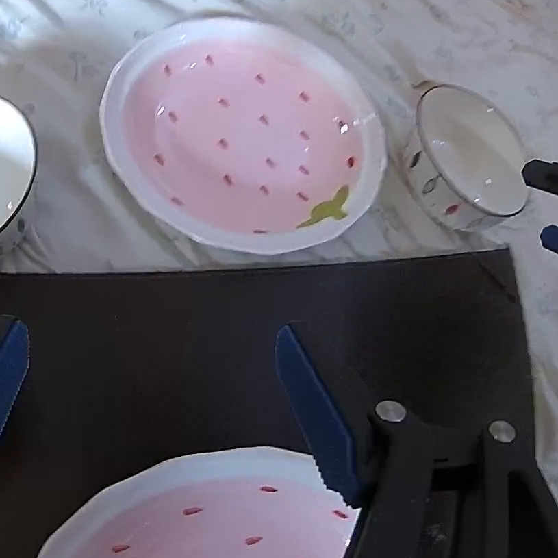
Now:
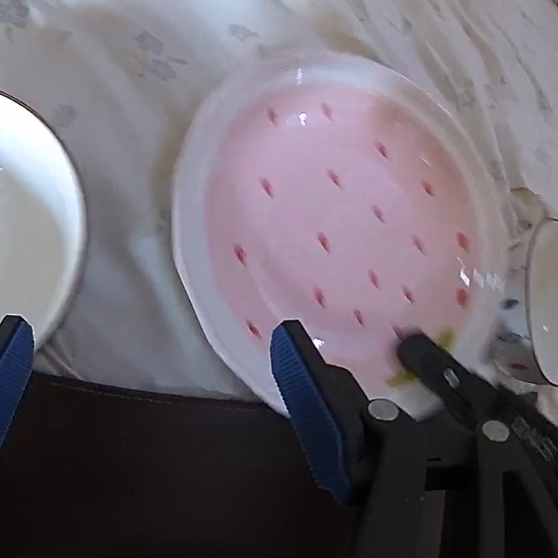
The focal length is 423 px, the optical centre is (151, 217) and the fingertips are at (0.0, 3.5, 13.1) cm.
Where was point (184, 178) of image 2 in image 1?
[106, 122]
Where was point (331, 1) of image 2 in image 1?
out of view
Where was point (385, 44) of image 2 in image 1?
[260, 11]
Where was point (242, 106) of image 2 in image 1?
[143, 67]
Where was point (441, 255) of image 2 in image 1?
[326, 138]
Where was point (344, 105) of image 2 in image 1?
[222, 53]
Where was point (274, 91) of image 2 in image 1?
[165, 53]
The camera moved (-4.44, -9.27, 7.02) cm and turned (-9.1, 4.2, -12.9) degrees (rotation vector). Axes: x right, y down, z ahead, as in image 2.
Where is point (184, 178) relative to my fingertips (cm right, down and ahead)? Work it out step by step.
Same point in image 1: (106, 122)
Lens distortion: small
With the camera's turn undone = (106, 122) rotated by (9.1, -4.2, 12.9) degrees = (103, 36)
Disparity in y = 36 − 178 = -142 px
Pixels from centre = 36 − 217 = -181 px
Depth = (focal length × move down − pixels from centre × move ahead) / disparity = (423 × (-9.27) − (-181) × 7.02) / (-142) = (-3921.21 − (-1270.62)) / (-142) = -2650.59 / (-142) = 18.7 cm
Right of the camera = (x − centre x) × depth / focal length = (184 − 151) × 18.7 / 423 = 1.5 cm
Down from the camera = (y − centre y) × depth / focal length = (178 − 217) × 18.7 / 423 = -1.7 cm
From the fingertips = (right, down, depth) − fingertips = (1.5, -1.7, 18.7) − (0.0, 3.5, 13.1) = (1.5, -5.2, 5.6) cm
Between the fingers? no
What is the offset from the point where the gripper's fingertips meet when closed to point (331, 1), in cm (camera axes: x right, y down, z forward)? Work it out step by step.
Same point in image 1: out of view, so can't triangulate
Depth ≈ 24.5 cm
Right of the camera ≈ 12.4 cm
Down from the camera ≈ -14.9 cm
From the fingertips = (right, down, depth) − fingertips = (12.4, -14.9, 24.5) − (0.0, 3.5, 13.1) = (12.4, -18.4, 11.4) cm
Between the fingers? no
